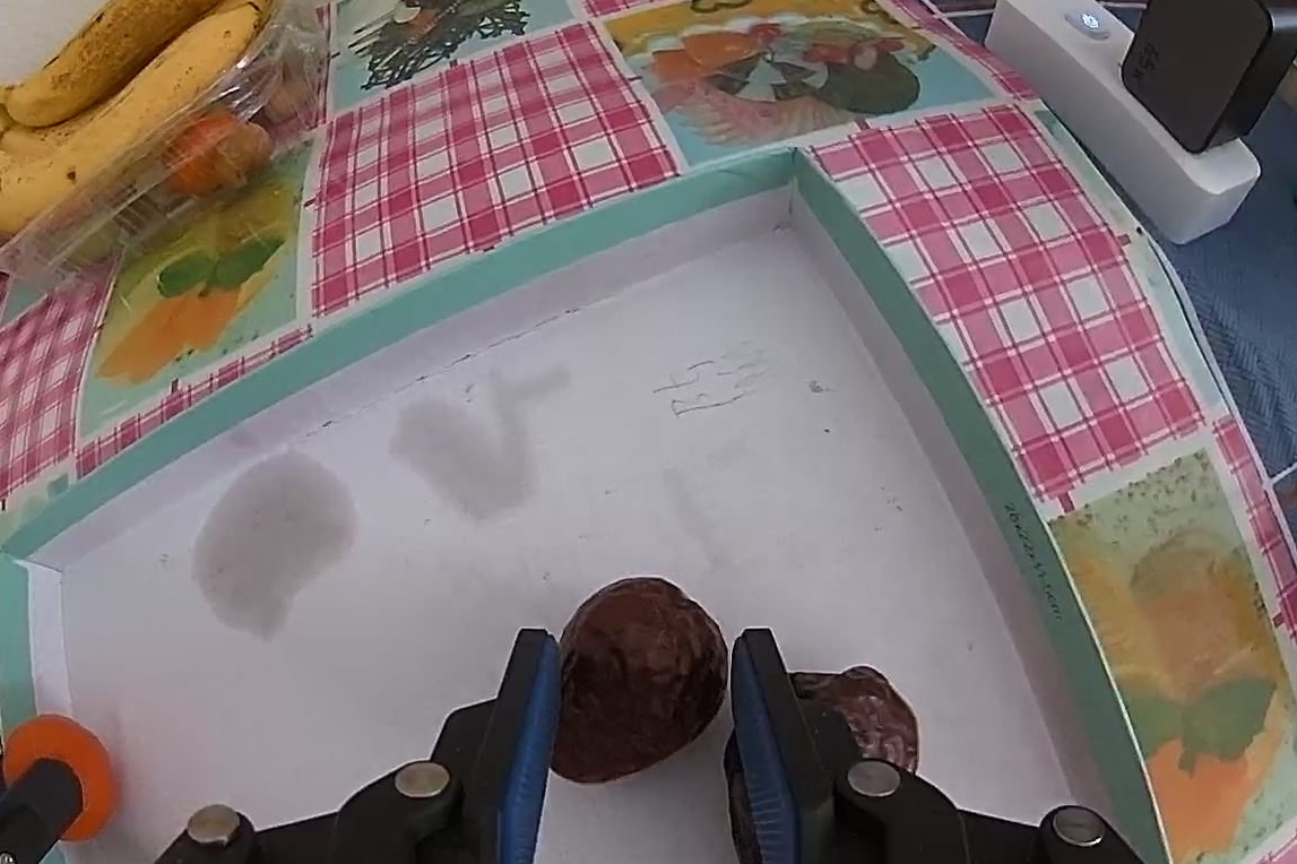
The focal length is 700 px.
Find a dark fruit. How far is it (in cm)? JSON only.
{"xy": [643, 666], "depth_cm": 11.8}
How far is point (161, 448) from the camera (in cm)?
17.0
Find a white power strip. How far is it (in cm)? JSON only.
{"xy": [1052, 28], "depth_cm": 17.9}
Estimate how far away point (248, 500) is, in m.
0.18
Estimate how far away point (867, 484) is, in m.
0.16
